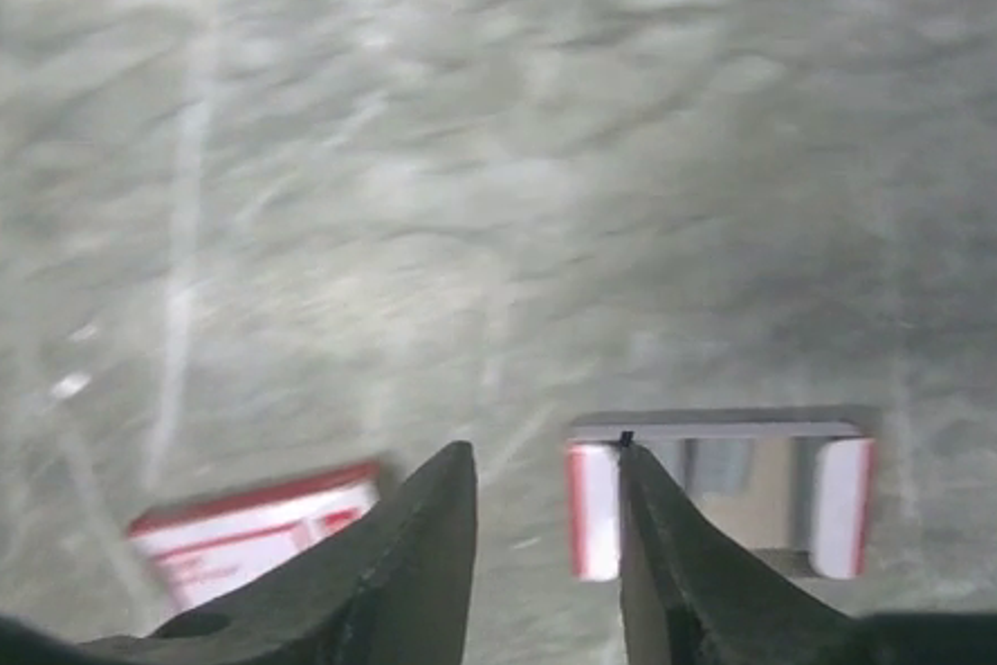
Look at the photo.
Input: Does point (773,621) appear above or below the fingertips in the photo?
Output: Below.
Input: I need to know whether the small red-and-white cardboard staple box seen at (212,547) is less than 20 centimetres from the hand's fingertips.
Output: Yes.
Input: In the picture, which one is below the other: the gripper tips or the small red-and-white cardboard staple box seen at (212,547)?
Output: The small red-and-white cardboard staple box seen at (212,547).
